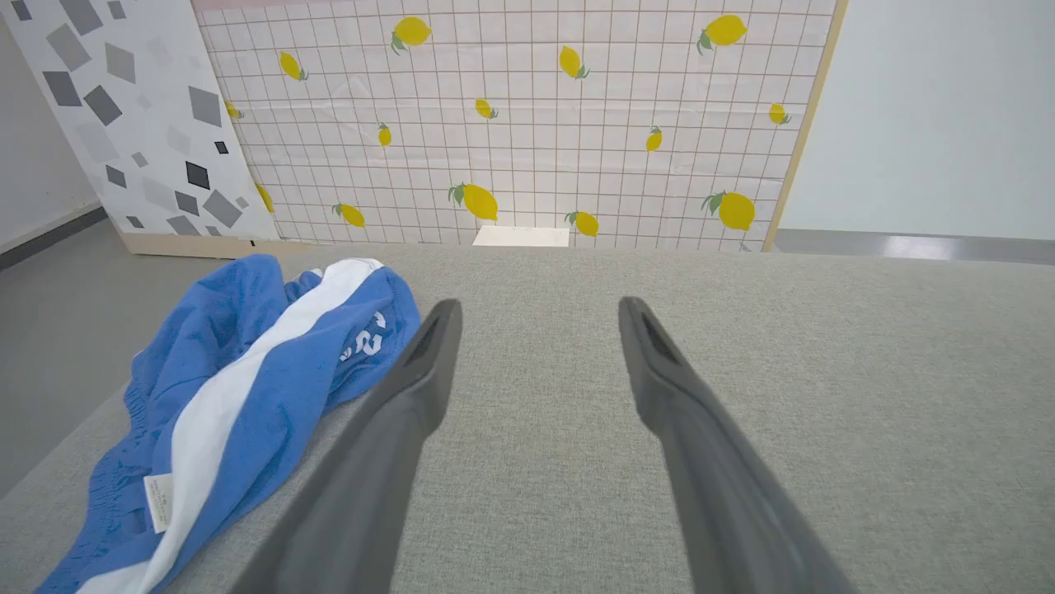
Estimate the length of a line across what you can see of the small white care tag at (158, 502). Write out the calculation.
Real size ≈ 2.7 cm
Endpoints: (158, 475), (158, 533)
Size in the image = 533 − 475 = 58 px
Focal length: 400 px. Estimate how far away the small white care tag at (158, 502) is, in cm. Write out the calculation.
Distance = focal length × real size ÷ size in the image = 400 × 2.7 ÷ 58 = 18.6 cm
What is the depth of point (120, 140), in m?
0.978
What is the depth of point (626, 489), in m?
0.220
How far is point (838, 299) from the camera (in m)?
0.355
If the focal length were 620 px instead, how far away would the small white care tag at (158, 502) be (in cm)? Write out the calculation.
Distance = focal length × real size ÷ size in the image = 620 × 2.7 ÷ 58 = 28.9 cm
